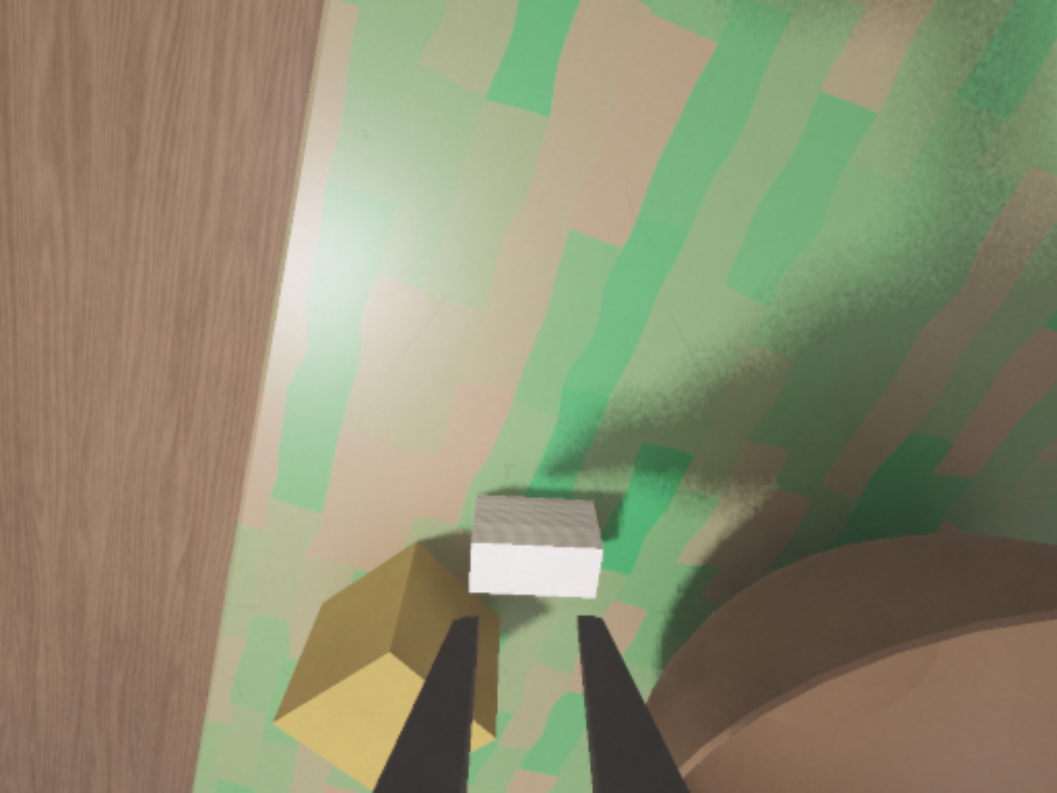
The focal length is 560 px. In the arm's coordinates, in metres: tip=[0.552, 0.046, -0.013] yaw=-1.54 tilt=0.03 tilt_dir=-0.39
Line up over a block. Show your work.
Block: pixel (535, 546)
Going straight down, the gripper lands at: (525, 493)
Error right in the picture ≈ 0.002 m
Error up in the picture ≈ -0.002 m
Picture right, in the arm's axes = (cos(yaw), sin(yaw)) = (cos(-1.54), sin(-1.54)) = (0.031, -1.000)
Picture up, in the arm's axes = (-sin(yaw), cos(yaw)) = (1.000, 0.031)
Move = error right * picture right + error up * picture up = 0.002 * (0.031, -1.000) + (-0.002) * (1.000, 0.031) = (-0.002, -0.002) m
New position = tip + move = (0.552, 0.046) + (-0.002, -0.002) = (0.550, 0.044) m
Distance to move = sqrt((-0.002)^2 + (-0.002)^2) = 0.003 m
Lined up before moving (within 0.02 m)? 0.003 < 0.02, so yes
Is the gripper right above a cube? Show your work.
Cube: pixel (385, 661)
Going straight down, the gripper lands at: (525, 493)
Error right in the picture ≈ -0.041 m
Error up in the picture ≈ -0.023 m
Picture right, in the arm's axes = (cos(yaw), sin(yaw)) = (cos(-1.54), sin(-1.54)) = (0.031, -1.000)
Picture up, in the arm's axes = (-sin(yaw), cos(yaw)) = (1.000, 0.031)
Move = error right * picture right + error up * picture up = -0.041 * (0.031, -1.000) + (-0.023) * (1.000, 0.031) = (-0.024, 0.040) m
New position = tip + move = (0.552, 0.046) + (-0.024, 0.040) = (0.528, 0.086) m
Distance to move = sqrt((-0.024)^2 + 0.040^2) = 0.047 m
Lined up (within 0.02 m)? 0.047 >= 0.02, so no
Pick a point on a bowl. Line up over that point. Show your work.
Bowl: pixel (884, 709)
Going straight down, the gripper lands at: (525, 493)
Error right in the picture ≈ 0.149 m
Error up in the picture ≈ -0.108 m
Picture right, in the arm's axes = (cos(yaw), sin(yaw)) = (cos(-1.54), sin(-1.54)) = (0.031, -1.000)
Picture up, in the arm's axes = (-sin(yaw), cos(yaw)) = (1.000, 0.031)
Move = error right * picture right + error up * picture up = 0.149 * (0.031, -1.000) + (-0.108) * (1.000, 0.031) = (-0.103, -0.152) m
New position = tip + move = (0.552, 0.046) + (-0.103, -0.152) = (0.449, -0.106) m
Distance to move = sqrt((-0.103)^2 + (-0.152)^2) = 0.184 m
Lined up before moving (within 0.02 m)? 0.184 >= 0.02, so no
